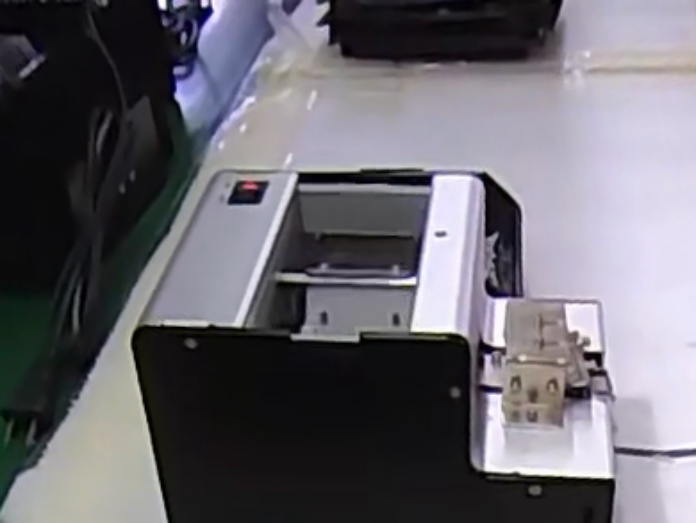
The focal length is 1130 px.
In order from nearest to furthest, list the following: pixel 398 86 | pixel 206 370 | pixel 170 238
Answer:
1. pixel 206 370
2. pixel 170 238
3. pixel 398 86

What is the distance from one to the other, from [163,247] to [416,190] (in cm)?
26.5

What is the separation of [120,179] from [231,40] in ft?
1.11

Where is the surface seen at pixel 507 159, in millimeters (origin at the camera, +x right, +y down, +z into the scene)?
(117, -75, 831)

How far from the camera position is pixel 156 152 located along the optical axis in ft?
2.73

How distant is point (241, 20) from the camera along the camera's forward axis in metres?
1.11

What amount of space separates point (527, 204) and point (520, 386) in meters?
0.34

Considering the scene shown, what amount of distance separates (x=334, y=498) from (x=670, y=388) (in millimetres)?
212

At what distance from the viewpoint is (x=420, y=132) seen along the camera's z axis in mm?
871

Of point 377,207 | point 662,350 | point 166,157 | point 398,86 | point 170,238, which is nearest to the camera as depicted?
point 377,207

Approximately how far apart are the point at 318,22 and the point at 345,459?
617mm

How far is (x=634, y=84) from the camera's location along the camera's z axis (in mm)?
890

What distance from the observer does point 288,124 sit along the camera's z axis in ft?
3.01

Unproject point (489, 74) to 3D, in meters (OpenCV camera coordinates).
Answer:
(0.117, -0.154, 0.937)

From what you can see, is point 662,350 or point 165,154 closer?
point 662,350

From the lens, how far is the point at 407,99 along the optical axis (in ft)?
3.00

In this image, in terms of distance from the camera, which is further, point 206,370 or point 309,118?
point 309,118

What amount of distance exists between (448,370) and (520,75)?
0.57m

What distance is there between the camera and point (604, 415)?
44.9 cm

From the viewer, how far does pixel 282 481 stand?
450 mm

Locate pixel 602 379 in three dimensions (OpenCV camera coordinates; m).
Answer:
(0.110, 0.051, 0.482)

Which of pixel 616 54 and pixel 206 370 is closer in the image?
pixel 206 370

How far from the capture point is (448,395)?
16.12 inches
